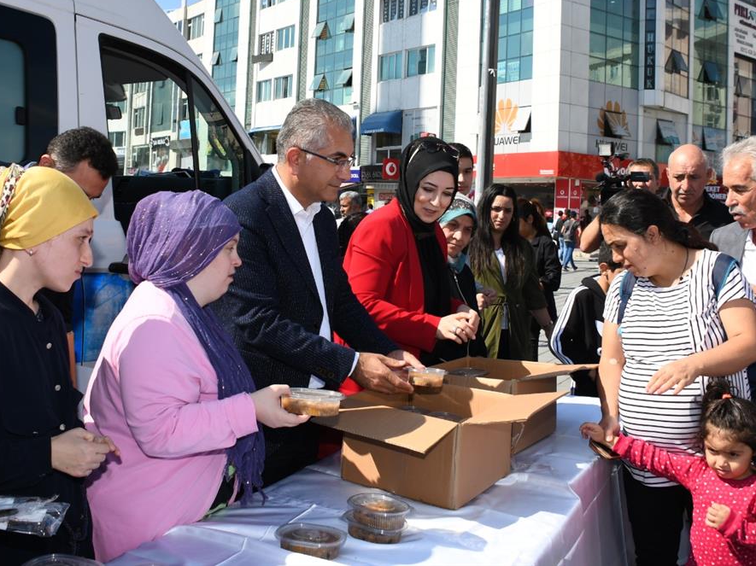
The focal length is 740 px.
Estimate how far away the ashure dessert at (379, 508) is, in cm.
196.0
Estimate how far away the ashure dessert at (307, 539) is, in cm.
181.0
